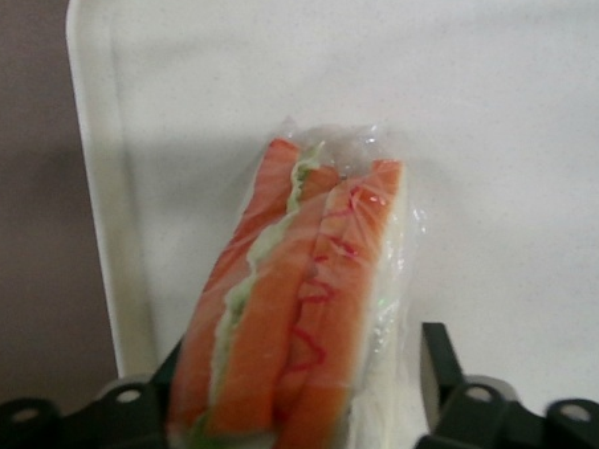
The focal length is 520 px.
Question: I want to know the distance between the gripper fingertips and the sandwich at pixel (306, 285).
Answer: The distance from the fingertips to the sandwich at pixel (306, 285) is 38 millimeters.

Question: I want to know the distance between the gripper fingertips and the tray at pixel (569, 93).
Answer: The distance from the fingertips to the tray at pixel (569, 93) is 131 millimeters.

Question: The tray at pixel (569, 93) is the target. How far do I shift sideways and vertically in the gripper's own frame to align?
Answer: The in-plane displacement from the gripper axis to the tray at pixel (569, 93) amounts to 93 millimeters to the right and 79 millimeters up.

